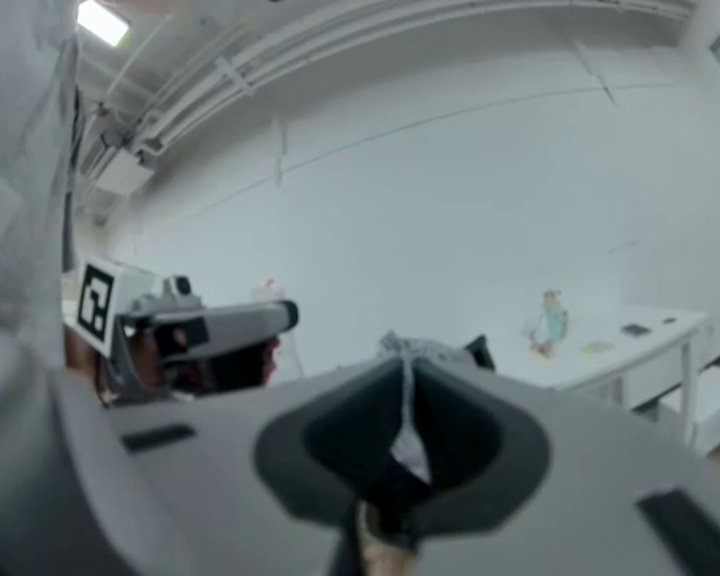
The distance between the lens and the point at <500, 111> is 42 in.
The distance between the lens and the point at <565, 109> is 35 in.
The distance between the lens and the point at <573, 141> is 35 in.
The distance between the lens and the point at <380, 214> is 55 in.
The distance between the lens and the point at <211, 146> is 83 in.
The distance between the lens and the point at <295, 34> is 38 in.
